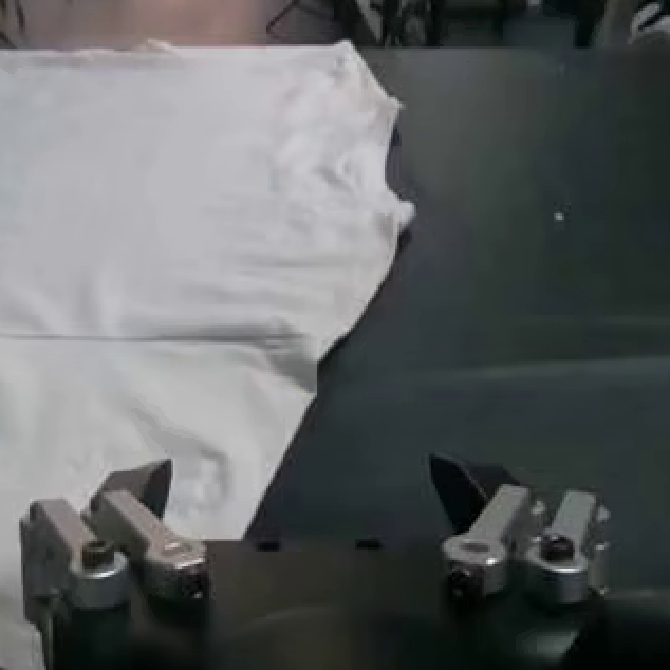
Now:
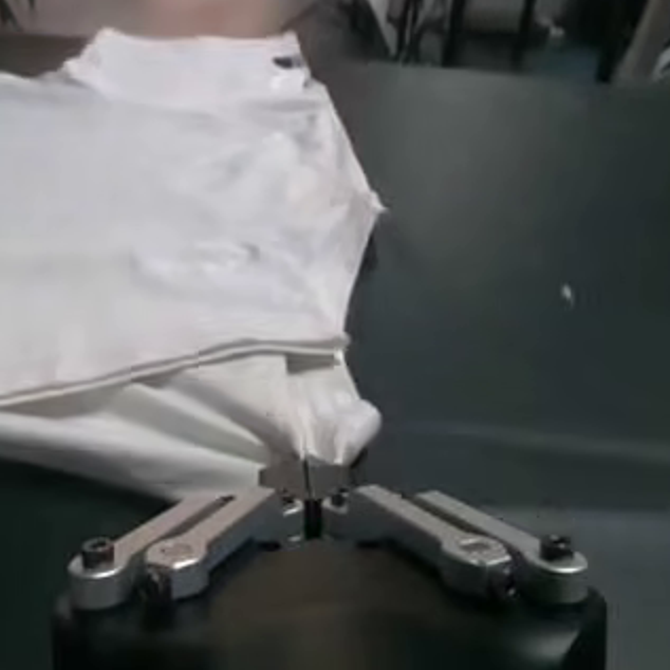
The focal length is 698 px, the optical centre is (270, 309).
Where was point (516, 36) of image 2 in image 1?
[496, 11]
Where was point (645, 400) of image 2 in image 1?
[627, 288]
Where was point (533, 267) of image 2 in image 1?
[532, 201]
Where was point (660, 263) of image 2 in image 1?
[634, 188]
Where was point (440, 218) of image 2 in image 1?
[452, 171]
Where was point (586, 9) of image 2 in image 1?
out of view
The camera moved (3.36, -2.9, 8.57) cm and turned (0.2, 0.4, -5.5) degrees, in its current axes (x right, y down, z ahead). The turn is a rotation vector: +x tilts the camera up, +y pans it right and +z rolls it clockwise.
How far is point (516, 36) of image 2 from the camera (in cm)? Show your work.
In image 1: (496, 11)
Lens distortion: small
Without the rotation = (496, 11) rotated by (-0.2, -0.4, 5.5) degrees = (518, 37)
Shift in x = 518 - 516 = 2 px, too small to triangulate
Depth: about 330.7 cm
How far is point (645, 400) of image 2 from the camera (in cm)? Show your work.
In image 1: (627, 288)
Lens distortion: small
Without the rotation = (627, 288) rotated by (-0.2, -0.4, 5.5) degrees = (621, 324)
Shift in y = 324 - 400 = -76 px
Pixels from centre = 324 - 309 = 15 px
Depth = (focal length * move down - pixels from centre * move ahead) / shift = (698 * (-2.9) - 15 * 8.57) / (-76) = (-2024.2 - 128.55) / (-76) = -2152.75 / (-76) = 28.3 cm
